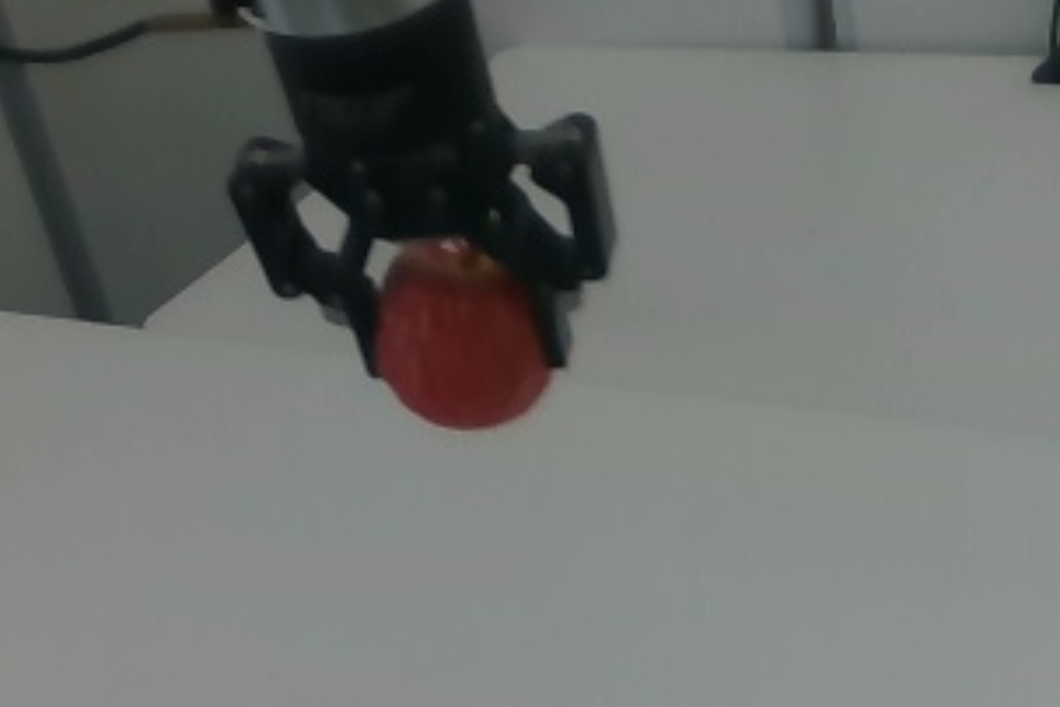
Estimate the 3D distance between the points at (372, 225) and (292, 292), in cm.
5.3
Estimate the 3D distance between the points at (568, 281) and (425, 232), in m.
0.06
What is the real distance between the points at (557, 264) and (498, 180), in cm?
4.5
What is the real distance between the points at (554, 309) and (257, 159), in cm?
12.8
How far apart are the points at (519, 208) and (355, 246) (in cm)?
6.5
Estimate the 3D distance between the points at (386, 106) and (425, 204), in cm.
6.4
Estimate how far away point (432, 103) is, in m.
0.75
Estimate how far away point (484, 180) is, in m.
0.79
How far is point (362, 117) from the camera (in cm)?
74.6
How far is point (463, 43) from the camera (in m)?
0.75
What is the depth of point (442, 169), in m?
0.79
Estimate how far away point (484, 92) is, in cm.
77.0
